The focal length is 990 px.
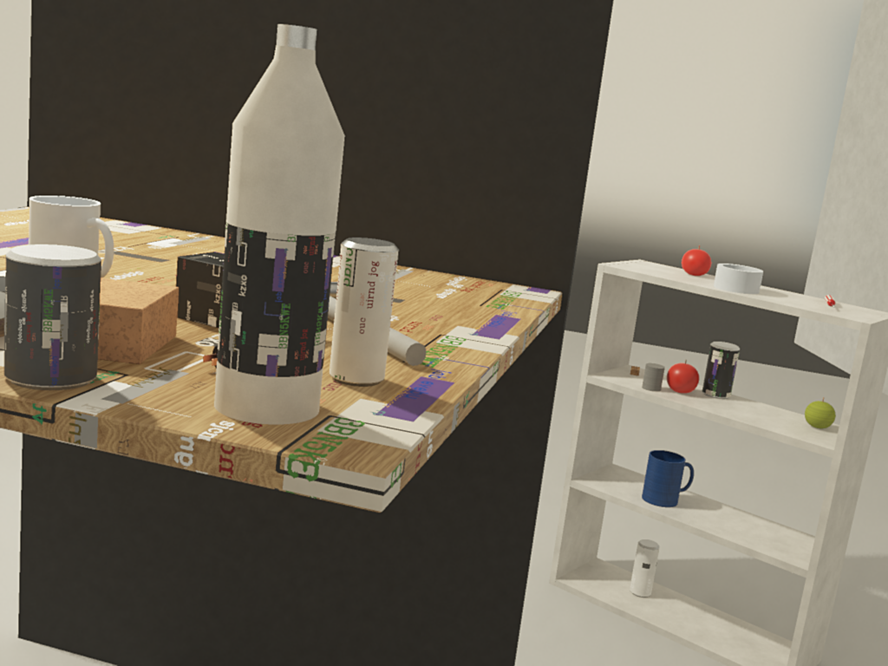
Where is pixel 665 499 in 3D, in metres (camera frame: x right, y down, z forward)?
(0.516, 0.388, 2.297)

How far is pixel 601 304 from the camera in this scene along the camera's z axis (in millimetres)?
2315

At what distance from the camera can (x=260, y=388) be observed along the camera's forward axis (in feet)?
2.587

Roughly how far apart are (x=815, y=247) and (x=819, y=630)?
3.937m

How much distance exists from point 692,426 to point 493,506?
2465mm

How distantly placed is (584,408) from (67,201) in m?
1.460

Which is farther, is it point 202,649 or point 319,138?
point 202,649

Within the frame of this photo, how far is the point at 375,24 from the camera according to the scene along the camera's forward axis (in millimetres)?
1552

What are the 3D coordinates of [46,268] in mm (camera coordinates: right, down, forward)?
(-317, -51, 786)

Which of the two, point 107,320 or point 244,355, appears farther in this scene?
point 107,320

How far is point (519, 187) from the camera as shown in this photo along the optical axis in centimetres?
154.2

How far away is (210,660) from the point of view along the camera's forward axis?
6.119ft

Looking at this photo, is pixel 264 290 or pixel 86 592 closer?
pixel 264 290

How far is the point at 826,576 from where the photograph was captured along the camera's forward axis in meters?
2.119

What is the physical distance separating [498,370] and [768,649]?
58.77 inches

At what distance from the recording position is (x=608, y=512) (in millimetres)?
2968

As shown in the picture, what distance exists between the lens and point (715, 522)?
224.9 cm
